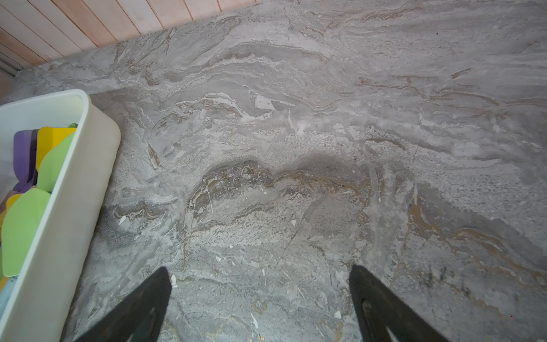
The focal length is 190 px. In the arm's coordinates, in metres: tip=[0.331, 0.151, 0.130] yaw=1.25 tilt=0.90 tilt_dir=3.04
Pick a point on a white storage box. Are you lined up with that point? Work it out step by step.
White storage box: pixel (38, 304)
Going straight down, the gripper lands at: (292, 267)
Gap right in the picture: about -0.258 m
Gap up in the picture: about -0.037 m
Picture right, in the arm's axes = (cos(yaw), sin(yaw)) = (cos(1.25), sin(1.25)) = (0.315, 0.949)
Picture up, in the arm's axes = (-sin(yaw), cos(yaw)) = (-0.949, 0.315)
Move = gap right * picture right + gap up * picture up = -0.258 * (0.315, 0.949) + (-0.037) * (-0.949, 0.315) = (-0.046, -0.256) m
New position = tip + move = (0.331, 0.151) + (-0.046, -0.256) = (0.285, -0.105) m
Distance to move = sqrt((-0.046)^2 + (-0.256)^2) = 0.260 m
Lined up (within 0.02 m)? 0.260 >= 0.02, so no
